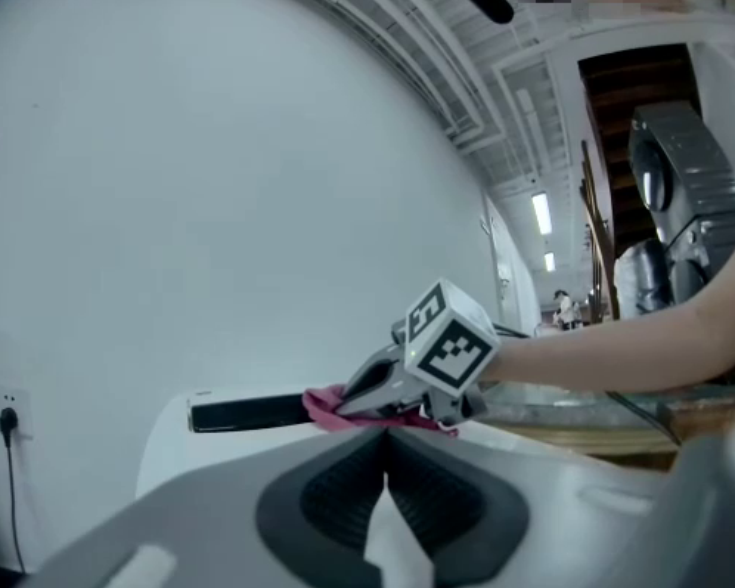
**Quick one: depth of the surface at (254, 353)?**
about 48.2 centimetres

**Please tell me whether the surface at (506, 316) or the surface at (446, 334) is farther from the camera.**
the surface at (506, 316)

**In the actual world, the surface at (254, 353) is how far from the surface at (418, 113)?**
about 210.6 centimetres

